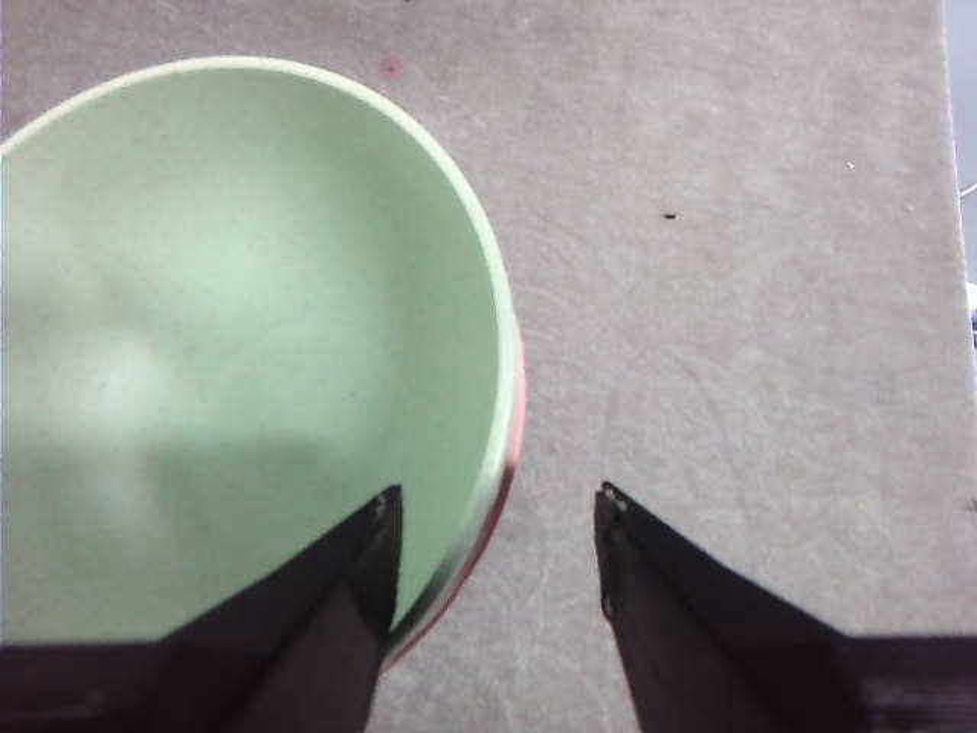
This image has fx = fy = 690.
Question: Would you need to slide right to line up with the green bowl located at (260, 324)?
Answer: no

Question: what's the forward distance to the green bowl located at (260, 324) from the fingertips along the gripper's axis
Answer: approx. 8.6 centimetres

